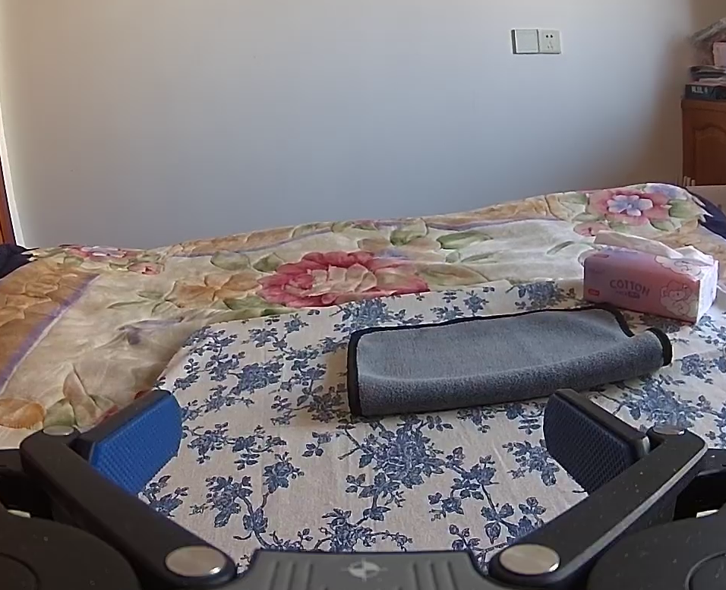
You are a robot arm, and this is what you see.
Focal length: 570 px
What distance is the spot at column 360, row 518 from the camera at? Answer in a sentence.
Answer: From where the picture was taken, the spot at column 360, row 518 is about 13.8in away.
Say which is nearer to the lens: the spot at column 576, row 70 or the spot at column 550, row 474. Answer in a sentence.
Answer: Between the spot at column 576, row 70 and the spot at column 550, row 474, the one that comes first in depth is the spot at column 550, row 474.
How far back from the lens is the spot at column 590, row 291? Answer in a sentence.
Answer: The camera is separated from the spot at column 590, row 291 by 25.8in.
